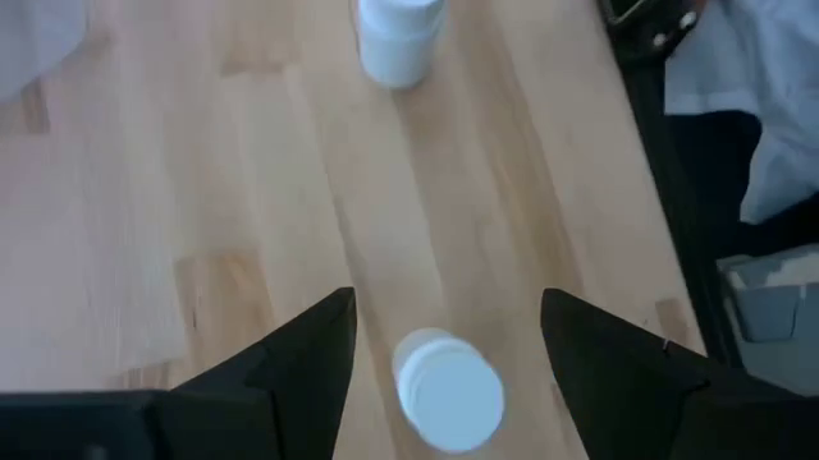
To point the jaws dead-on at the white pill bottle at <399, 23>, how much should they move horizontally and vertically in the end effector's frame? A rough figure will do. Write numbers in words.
Left by two centimetres, up by eight centimetres.
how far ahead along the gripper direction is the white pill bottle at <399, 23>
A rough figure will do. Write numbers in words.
Eleven centimetres.
